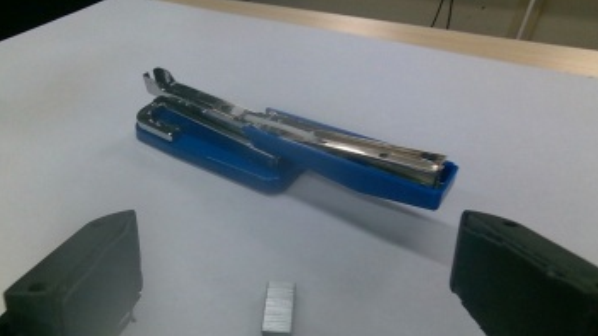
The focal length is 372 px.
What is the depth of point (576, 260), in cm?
6.9
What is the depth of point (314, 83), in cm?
30.7
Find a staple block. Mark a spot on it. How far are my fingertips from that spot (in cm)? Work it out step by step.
Where the fingertips would meet: pixel (291, 224), depth ≈ 11.2 cm
Staple block: pixel (280, 309), depth ≈ 15.9 cm
Ahead = object depth − fingertip depth = 15.9 − 11.2 = 4.7 cm
Right of the fingertips ≈ -0.1 cm
Down from the fingertips ≈ 3.9 cm
Total distance = √(ahead² + right² + down²) = √(4.7² + (-0.1)² + 3.9²) = 6.1 cm
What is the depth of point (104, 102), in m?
0.32
